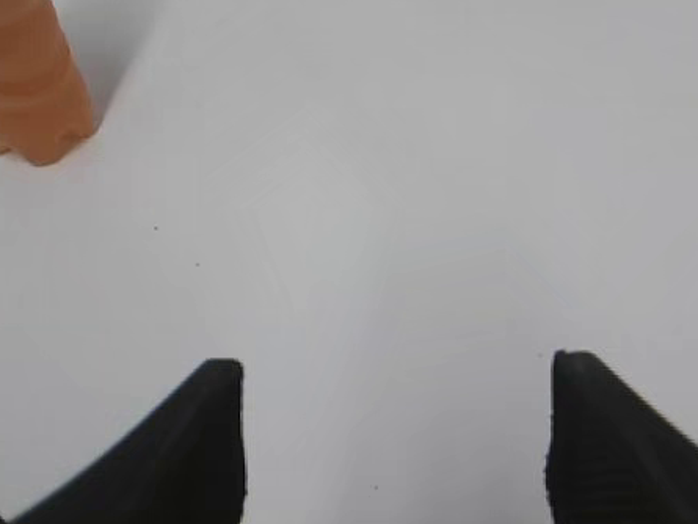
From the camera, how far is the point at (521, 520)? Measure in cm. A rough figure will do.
That's 33 cm.
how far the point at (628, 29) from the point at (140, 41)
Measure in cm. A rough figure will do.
Straight line: 33 cm.
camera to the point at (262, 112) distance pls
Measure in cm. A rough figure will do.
I'd say 47 cm.
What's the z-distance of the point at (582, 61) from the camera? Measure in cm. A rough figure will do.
The camera is 51 cm from the point at (582, 61).
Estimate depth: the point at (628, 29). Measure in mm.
Roughly 528 mm from the viewpoint.
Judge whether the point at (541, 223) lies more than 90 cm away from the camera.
no
